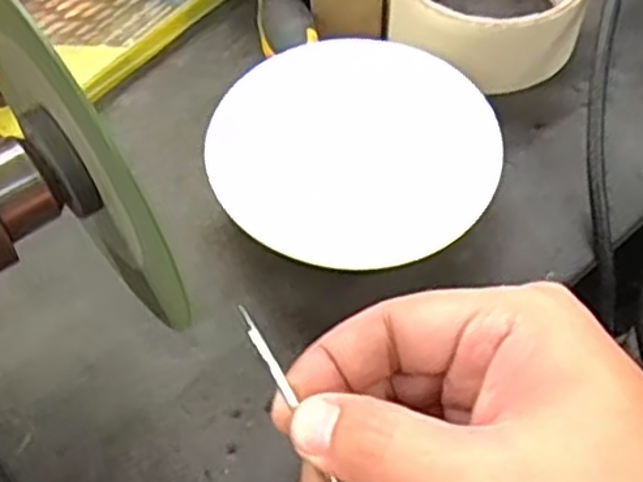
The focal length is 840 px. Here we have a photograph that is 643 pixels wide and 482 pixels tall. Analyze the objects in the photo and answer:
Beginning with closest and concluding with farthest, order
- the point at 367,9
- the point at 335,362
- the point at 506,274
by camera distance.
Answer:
the point at 335,362 → the point at 506,274 → the point at 367,9

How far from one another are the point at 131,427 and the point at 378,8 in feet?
0.649

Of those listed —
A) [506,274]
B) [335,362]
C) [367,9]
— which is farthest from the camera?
[367,9]

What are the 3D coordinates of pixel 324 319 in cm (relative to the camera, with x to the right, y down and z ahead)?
(0.1, 2.8, 29.3)

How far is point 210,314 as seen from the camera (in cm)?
29.7

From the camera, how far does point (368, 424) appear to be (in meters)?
0.203

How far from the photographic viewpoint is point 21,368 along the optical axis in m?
0.287

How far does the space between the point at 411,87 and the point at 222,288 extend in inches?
4.07

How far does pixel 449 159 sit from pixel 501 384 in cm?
10.8

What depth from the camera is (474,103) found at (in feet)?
1.018

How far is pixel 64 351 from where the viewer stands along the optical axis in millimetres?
292

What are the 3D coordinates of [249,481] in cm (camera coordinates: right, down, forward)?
(-2.2, 7.6, 26.5)

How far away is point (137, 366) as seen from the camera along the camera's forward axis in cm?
28.7

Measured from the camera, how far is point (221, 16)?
384 millimetres

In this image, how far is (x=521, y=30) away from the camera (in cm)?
32.4

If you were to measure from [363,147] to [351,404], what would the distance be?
117 millimetres

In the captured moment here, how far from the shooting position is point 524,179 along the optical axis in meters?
0.330

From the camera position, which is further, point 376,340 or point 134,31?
point 134,31

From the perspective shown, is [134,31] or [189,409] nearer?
[189,409]

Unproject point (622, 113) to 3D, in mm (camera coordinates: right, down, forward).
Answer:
(125, -53, 346)

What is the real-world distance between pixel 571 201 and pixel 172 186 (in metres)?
0.154

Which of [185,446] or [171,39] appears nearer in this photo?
[185,446]

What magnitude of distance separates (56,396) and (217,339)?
56 mm
